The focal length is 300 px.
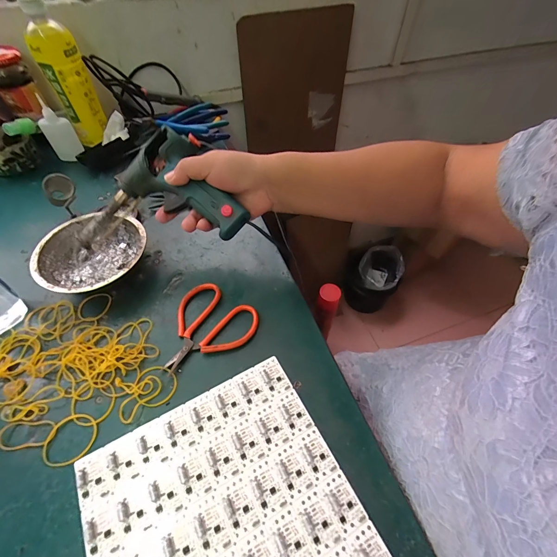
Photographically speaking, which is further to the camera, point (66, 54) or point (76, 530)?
point (66, 54)

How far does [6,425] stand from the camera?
28.0 cm

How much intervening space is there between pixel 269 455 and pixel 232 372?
0.09m

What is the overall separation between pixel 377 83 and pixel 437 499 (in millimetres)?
734

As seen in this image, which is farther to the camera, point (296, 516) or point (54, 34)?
point (54, 34)

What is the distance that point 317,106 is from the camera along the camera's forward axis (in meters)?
0.67

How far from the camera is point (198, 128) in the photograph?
0.51 meters

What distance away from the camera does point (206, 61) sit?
1.880 feet

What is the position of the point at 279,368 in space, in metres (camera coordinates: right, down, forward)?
(0.001, 0.096, 0.319)

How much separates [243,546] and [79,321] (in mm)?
280

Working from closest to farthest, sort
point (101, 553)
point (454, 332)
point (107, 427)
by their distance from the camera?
1. point (101, 553)
2. point (107, 427)
3. point (454, 332)

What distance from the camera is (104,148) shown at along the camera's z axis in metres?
0.51

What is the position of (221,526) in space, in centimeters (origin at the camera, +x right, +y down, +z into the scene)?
(-4.5, 19.8, 24.1)

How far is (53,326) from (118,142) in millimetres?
329

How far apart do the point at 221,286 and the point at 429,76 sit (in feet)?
2.20

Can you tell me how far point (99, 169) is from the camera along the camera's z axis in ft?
1.63

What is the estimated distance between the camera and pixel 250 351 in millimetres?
330

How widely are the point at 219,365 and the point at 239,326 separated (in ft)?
0.16

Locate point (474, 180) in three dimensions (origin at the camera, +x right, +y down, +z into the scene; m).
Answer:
(0.179, -0.090, 0.275)

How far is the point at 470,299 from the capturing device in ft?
3.59

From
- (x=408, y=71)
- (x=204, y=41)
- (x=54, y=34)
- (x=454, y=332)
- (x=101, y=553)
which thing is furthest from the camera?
(x=454, y=332)

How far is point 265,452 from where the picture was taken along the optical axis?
0.27 meters

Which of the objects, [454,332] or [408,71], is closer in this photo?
[408,71]
